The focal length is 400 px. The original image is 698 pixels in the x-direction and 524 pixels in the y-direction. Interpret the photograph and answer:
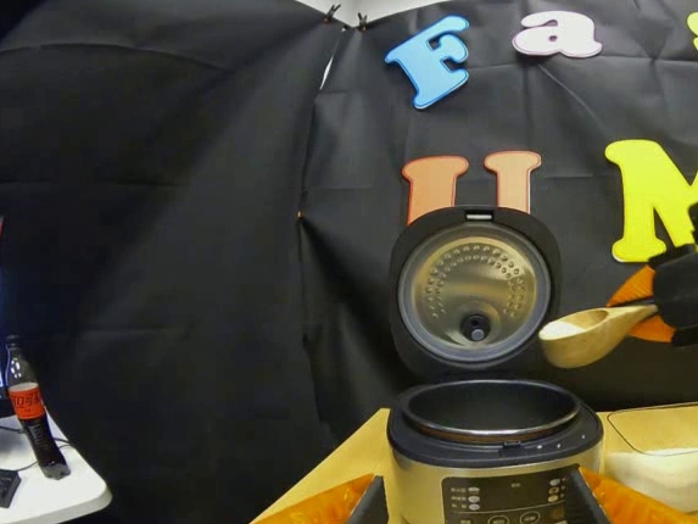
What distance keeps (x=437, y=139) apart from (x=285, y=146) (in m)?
0.390

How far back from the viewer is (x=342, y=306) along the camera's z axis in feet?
3.025

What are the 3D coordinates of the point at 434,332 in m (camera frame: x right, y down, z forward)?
(0.104, 0.098, 0.461)

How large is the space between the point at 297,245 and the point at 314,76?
0.571 metres

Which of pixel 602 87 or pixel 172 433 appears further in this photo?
pixel 172 433

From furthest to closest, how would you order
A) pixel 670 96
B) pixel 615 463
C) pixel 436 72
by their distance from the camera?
pixel 436 72, pixel 670 96, pixel 615 463

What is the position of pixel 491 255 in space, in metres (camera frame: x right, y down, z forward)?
(0.168, -0.011, 0.436)

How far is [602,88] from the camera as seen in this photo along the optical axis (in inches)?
24.89

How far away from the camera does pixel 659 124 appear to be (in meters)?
0.552

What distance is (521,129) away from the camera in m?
0.744

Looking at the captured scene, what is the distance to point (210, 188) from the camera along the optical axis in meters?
0.872

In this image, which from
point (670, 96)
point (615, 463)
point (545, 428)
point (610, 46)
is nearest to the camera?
point (545, 428)

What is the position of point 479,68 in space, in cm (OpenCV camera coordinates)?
(26.7, -55.8, 81.7)

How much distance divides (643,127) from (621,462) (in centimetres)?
71.5

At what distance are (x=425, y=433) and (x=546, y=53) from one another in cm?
92.9

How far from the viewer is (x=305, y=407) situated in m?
0.908

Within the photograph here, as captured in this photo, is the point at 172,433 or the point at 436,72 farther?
the point at 436,72

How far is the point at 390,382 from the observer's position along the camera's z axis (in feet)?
2.845

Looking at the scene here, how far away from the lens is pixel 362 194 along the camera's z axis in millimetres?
912

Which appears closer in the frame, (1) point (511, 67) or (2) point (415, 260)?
(2) point (415, 260)

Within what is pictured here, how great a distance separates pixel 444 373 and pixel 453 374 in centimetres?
1.3

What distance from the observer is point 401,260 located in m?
0.452

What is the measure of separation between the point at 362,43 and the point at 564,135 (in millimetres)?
722
